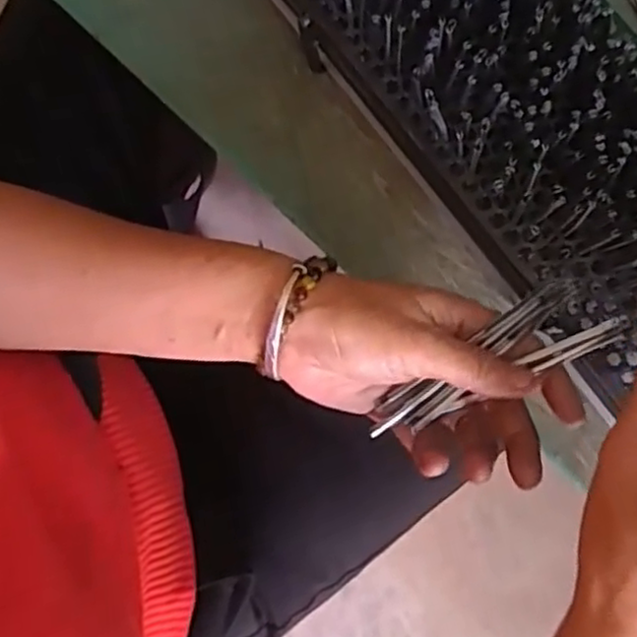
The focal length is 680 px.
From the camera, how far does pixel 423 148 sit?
1.171 ft

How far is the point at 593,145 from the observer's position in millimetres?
302

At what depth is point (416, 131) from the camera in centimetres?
35.8

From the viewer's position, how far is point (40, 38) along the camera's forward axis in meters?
0.569

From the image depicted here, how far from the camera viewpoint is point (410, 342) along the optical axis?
0.996 feet

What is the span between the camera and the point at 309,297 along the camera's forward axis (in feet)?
1.009

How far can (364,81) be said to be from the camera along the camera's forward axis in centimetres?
36.6

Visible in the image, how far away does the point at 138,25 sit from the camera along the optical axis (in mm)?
485

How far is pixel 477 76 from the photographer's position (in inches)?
12.26
